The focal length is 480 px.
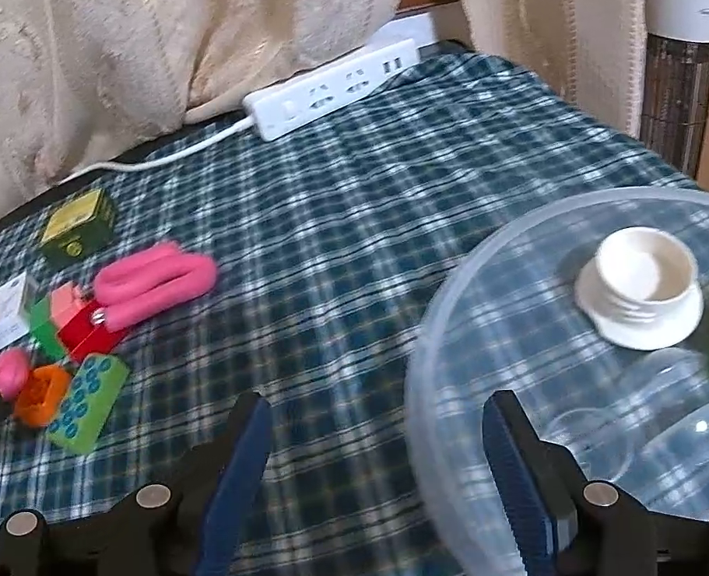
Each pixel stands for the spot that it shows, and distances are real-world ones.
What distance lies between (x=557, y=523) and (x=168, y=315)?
0.880ft

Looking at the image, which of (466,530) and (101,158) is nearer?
(466,530)

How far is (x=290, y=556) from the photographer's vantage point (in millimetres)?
167

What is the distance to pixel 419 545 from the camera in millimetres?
159

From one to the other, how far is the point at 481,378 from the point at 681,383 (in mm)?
92

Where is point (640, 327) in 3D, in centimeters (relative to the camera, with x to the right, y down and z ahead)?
(12.7, 1.8, 18.7)

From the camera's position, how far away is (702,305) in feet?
0.622

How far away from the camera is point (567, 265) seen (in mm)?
235

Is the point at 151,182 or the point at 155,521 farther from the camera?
the point at 151,182

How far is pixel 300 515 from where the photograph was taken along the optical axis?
180mm

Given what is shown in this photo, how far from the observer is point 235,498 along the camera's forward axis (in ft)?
0.289

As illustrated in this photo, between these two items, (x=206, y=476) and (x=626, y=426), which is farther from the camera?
(x=626, y=426)

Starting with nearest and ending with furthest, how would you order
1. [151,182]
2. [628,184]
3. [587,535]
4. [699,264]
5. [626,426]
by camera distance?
1. [587,535]
2. [626,426]
3. [699,264]
4. [628,184]
5. [151,182]

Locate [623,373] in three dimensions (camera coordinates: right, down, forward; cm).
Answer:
(11.8, 3.8, 18.5)

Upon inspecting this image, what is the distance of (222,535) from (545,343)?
6.83 inches

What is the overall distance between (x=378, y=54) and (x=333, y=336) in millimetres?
326

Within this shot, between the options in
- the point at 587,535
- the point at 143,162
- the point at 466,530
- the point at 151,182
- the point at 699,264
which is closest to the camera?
the point at 587,535

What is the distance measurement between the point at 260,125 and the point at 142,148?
0.595 ft

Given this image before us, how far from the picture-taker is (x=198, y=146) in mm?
426

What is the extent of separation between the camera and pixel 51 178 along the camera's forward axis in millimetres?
508

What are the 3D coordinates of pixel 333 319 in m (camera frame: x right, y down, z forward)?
(-0.011, 0.017, 0.252)

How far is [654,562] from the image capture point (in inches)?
2.14

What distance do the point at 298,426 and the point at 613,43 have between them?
49.0 centimetres
